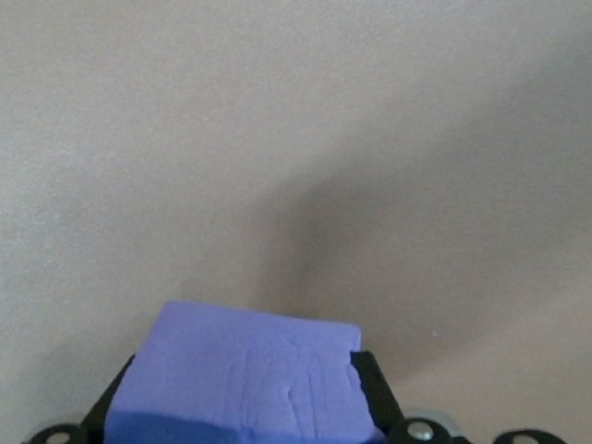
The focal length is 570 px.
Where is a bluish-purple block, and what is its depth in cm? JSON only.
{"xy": [238, 416], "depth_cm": 12.2}
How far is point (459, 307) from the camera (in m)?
0.221
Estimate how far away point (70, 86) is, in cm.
20.9
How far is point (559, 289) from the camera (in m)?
0.220
